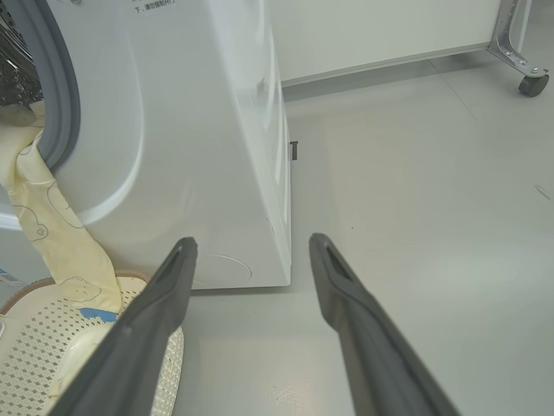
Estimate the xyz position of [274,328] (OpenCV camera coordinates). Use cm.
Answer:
(-0.4, 19.3, 45.9)

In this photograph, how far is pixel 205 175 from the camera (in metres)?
0.290

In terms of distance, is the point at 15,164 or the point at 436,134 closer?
the point at 15,164

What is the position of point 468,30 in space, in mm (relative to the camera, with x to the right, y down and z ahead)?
(492, -454, 739)

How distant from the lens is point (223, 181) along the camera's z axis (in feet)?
0.967

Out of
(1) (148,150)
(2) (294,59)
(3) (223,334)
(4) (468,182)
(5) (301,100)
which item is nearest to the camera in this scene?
(1) (148,150)

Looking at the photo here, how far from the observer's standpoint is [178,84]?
0.715ft

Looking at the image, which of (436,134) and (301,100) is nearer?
(436,134)

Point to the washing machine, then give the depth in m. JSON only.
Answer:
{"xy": [208, 144], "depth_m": 0.260}

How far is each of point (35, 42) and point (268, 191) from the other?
0.829ft

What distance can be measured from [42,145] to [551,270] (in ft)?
2.357

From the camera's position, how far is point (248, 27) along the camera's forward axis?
29.9cm

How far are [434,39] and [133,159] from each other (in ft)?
2.699

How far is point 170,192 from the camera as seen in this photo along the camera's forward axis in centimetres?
30.8

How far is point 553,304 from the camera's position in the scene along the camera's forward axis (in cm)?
41.9

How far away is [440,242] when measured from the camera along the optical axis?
0.512 m

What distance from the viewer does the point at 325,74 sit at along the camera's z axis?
0.805m

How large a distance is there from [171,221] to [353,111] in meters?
0.645
